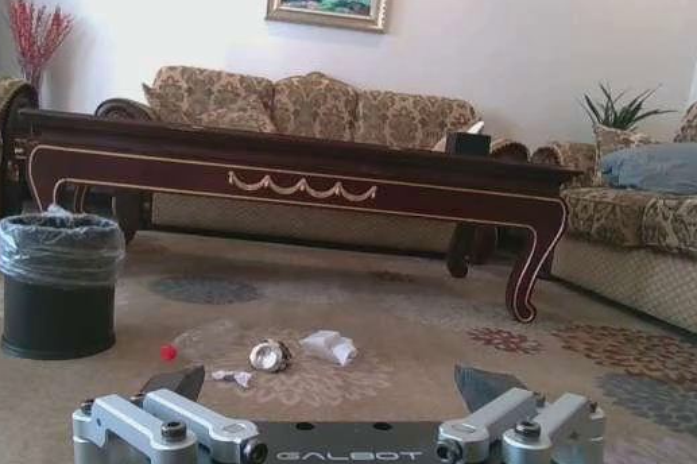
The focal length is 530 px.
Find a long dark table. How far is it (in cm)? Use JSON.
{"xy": [283, 170], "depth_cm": 161.2}
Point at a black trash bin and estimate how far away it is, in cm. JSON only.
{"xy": [57, 285], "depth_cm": 101.7}
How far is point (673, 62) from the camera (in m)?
3.62
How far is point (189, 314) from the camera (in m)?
1.43
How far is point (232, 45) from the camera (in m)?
3.54
